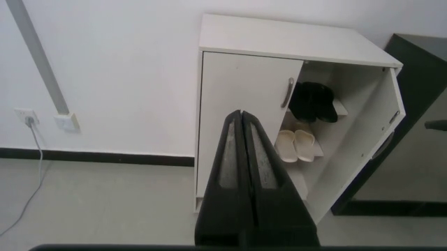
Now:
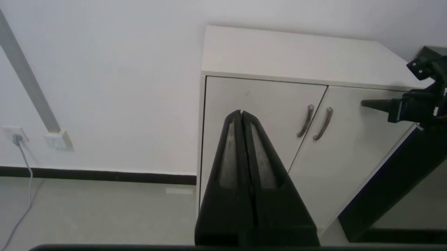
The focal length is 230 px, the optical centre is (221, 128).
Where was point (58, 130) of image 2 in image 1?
[67, 112]
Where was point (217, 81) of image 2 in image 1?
[212, 57]
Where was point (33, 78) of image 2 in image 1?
[47, 62]
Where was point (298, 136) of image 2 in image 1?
[281, 107]
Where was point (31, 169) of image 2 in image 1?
[41, 151]
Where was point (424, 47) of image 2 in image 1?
[394, 34]
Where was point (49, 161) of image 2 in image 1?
[58, 143]
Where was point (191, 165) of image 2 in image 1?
[189, 147]
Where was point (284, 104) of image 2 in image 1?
[269, 77]
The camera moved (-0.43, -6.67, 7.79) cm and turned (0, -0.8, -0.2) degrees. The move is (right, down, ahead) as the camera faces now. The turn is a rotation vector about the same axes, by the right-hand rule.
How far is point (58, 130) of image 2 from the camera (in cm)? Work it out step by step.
Same point in image 1: (67, 112)
Lens distortion: small
Corrected for the turn = (67, 112) rotated by (0, 0.8, 0.2) degrees = (72, 112)
Parallax in y = 112 − 130 = -18 px
Pixels from centre = 112 − 128 = -16 px
Depth = (focal length × move down − pixels from centre × move ahead) ÷ parallax = (230 × (-6.67) − (-16) × 7.79) ÷ (-18) = (-1534.1 − (-124.64)) ÷ (-18) = -1409.46 ÷ (-18) = 78.3 cm
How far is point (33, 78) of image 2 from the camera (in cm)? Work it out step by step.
Same point in image 1: (47, 62)
Lens distortion: small
Corrected for the turn = (47, 62) rotated by (0, 0.8, 0.2) degrees = (52, 62)
Parallax in x = 52 − 33 = 19 px
Pixels from centre = 52 − 221 = -169 px
Depth = (focal length × move right − pixels from centre × move ahead) ÷ parallax = (230 × (-0.43) − (-169) × 7.79) ÷ 19 = (-98.9 − (-1316.51)) ÷ 19 = 1217.61 ÷ 19 = 64.1 cm
